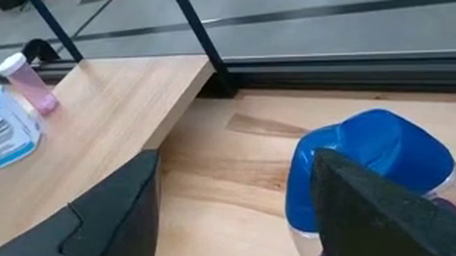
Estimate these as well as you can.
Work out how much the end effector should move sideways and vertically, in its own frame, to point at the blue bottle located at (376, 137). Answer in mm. 58 millimeters right, 21 millimeters down
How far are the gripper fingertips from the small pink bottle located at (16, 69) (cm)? ~36.2 centimeters
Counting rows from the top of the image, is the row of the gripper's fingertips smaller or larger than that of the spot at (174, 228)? smaller
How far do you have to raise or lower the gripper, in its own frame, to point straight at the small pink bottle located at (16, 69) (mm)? 74 millimeters down
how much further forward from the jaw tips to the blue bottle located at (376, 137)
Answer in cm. ~6.0 centimeters
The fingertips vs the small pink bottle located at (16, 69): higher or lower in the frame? lower
